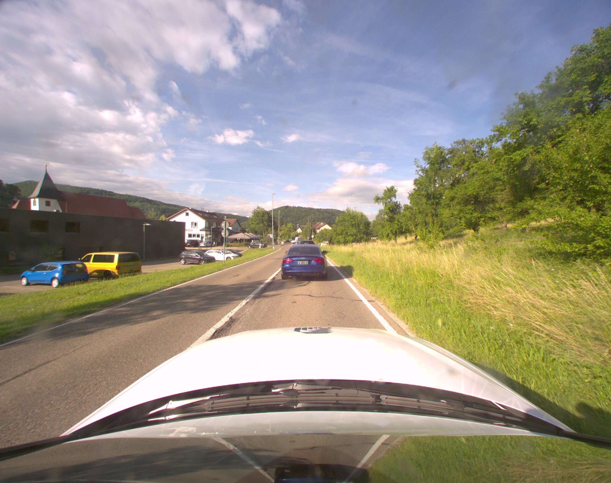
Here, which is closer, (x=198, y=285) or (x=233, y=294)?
(x=233, y=294)

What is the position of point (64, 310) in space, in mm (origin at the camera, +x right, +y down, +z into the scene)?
(-6242, 1749, 5814)

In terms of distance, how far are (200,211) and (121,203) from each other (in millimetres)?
29795

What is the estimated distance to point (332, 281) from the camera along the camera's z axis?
840 cm

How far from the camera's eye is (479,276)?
539 cm

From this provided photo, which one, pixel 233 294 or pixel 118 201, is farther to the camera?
pixel 118 201

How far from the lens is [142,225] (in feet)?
105

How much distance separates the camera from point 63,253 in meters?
23.9

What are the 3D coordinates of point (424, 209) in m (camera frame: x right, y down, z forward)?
(6.97, -1.86, 13.87)

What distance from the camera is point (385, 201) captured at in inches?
1215

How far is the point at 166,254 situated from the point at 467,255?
130 feet

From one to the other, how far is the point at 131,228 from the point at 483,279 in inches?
1484

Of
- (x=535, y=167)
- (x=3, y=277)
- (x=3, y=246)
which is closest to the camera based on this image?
(x=535, y=167)

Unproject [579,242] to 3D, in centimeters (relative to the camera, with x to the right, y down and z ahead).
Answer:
(676, 6, 573)

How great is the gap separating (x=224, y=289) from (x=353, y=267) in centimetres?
641

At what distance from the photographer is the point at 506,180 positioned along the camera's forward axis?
12.4 m

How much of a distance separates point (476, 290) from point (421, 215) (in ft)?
32.0

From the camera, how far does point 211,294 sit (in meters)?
6.53

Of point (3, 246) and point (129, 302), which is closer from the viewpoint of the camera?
point (129, 302)

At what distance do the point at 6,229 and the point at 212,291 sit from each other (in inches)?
1226

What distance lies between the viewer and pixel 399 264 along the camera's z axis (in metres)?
10.7

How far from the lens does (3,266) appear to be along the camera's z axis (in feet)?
65.1

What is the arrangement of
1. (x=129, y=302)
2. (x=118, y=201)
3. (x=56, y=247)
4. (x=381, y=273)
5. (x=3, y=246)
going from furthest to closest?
(x=118, y=201) > (x=56, y=247) > (x=3, y=246) > (x=381, y=273) > (x=129, y=302)
